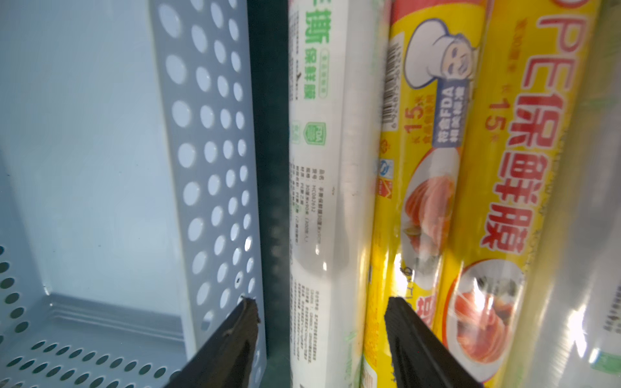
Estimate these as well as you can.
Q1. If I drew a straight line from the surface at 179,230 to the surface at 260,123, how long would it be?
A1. A straight line from the surface at 179,230 to the surface at 260,123 would be 8.3 centimeters long.

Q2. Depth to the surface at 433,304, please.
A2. The range from the camera to the surface at 433,304 is 11.6 centimeters.

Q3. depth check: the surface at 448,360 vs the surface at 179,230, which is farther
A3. Of the two, the surface at 448,360 and the surface at 179,230, the farther is the surface at 179,230.

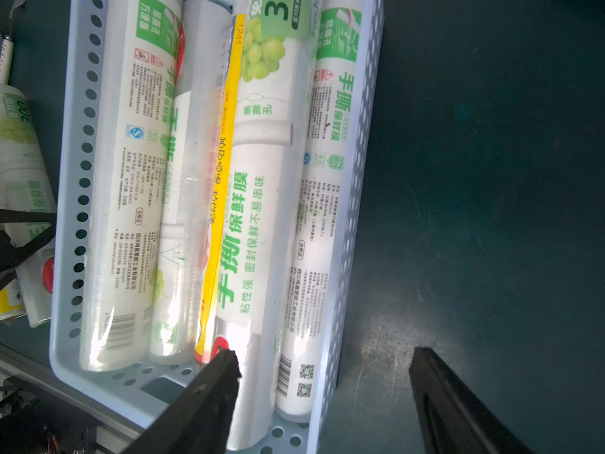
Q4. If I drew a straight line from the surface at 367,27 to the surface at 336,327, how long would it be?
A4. A straight line from the surface at 367,27 to the surface at 336,327 would be 17.7 centimeters long.

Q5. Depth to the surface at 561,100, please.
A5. The range from the camera to the surface at 561,100 is 16.5 centimeters.

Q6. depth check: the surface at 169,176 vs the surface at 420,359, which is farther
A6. Of the two, the surface at 169,176 and the surface at 420,359, the farther is the surface at 169,176.

